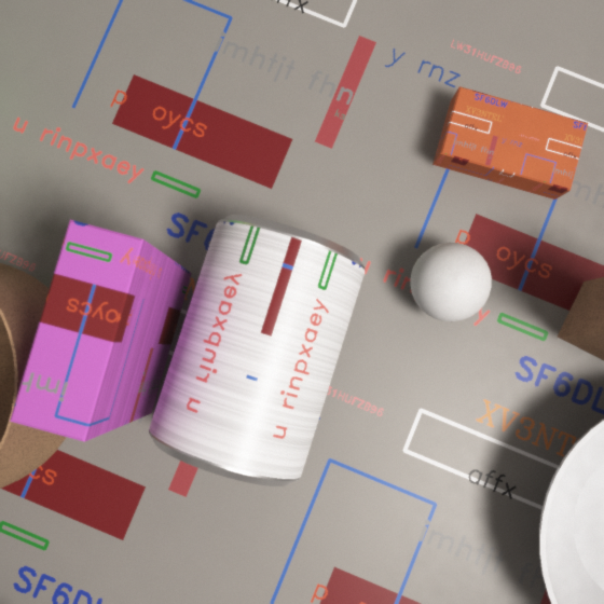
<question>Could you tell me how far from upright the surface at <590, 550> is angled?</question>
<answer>Approx. 90°</answer>
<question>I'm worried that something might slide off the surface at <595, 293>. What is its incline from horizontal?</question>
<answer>Approx. 90°</answer>
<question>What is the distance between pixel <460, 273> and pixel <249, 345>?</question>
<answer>Approx. 11 centimetres</answer>
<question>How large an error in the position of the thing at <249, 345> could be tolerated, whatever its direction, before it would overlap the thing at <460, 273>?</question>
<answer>Approx. 3 centimetres</answer>
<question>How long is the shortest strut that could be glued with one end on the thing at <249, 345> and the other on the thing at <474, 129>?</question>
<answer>Approx. 7 centimetres</answer>
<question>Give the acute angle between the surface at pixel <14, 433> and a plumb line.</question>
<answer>Approx. 0°</answer>
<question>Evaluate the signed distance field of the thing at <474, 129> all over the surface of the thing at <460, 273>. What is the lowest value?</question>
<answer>Approx. 4 centimetres</answer>
